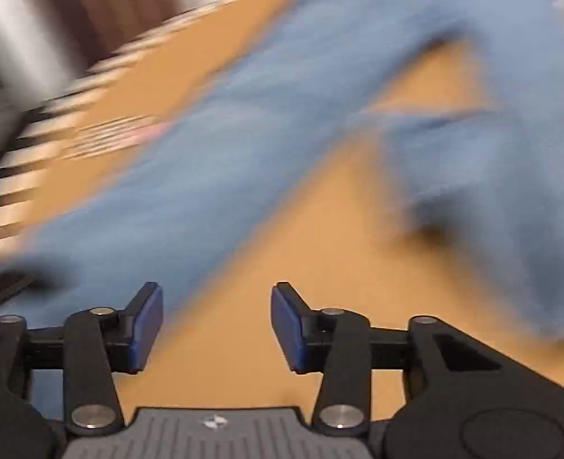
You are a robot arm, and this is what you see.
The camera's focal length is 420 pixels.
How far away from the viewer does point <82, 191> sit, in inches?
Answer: approximately 14 in
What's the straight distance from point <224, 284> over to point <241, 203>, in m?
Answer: approximately 0.07 m
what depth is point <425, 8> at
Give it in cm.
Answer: approximately 44 cm
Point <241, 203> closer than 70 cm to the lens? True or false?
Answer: true
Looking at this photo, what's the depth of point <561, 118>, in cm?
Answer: approximately 32 cm
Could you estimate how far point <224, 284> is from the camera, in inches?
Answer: approximately 11 in
